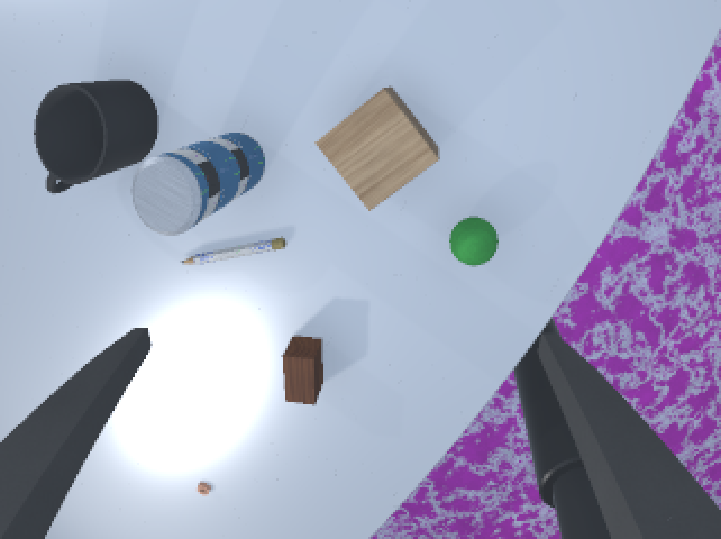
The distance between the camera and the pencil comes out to 0.438 m.
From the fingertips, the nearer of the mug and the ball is the ball.
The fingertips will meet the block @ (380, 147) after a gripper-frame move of 0.011 m right, 0.000 m up and 0.235 m forward.
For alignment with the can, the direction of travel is left.
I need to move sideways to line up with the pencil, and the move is 0.119 m left.
